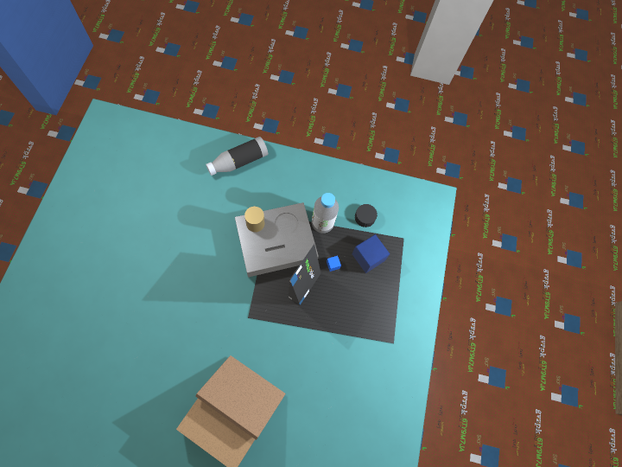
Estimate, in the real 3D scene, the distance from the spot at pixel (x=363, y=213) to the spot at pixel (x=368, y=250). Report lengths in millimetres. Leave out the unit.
110
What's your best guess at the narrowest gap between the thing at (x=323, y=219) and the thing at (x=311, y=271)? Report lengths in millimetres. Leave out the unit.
87
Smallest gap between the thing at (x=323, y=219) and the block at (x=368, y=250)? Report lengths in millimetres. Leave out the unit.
76
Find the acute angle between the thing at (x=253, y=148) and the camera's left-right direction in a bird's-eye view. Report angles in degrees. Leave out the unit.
29
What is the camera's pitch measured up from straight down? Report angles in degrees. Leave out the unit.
21
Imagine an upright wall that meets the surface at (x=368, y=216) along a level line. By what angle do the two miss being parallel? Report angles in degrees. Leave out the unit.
90
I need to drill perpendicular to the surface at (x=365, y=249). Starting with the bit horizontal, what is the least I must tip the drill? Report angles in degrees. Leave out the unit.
89
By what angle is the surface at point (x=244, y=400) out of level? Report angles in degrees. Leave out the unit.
40
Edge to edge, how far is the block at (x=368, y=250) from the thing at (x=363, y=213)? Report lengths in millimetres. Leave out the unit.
39
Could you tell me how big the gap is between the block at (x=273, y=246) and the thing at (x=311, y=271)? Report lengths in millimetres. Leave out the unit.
7
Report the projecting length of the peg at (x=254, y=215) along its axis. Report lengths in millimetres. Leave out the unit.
50
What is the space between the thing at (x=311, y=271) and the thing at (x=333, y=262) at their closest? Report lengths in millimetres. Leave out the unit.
21
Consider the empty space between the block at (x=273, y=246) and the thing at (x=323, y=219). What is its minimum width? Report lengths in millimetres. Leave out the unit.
11
